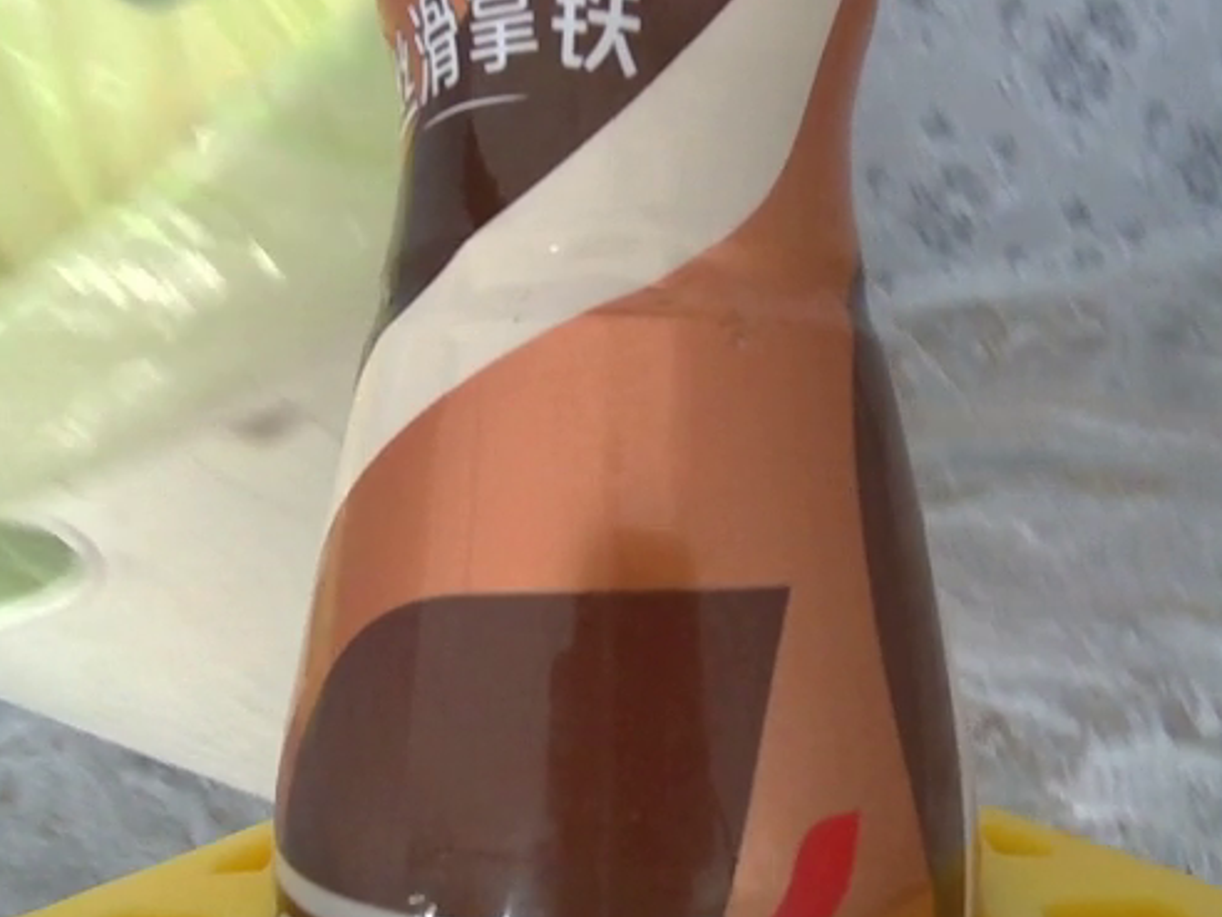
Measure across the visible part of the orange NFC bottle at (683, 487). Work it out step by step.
Actual size ≈ 3.9 cm
Edge pixels: (341, 487), (912, 487)
Size in the image = 912 - 341 = 571 px
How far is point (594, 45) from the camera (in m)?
0.067
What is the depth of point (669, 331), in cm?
6.3
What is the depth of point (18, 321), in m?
0.139
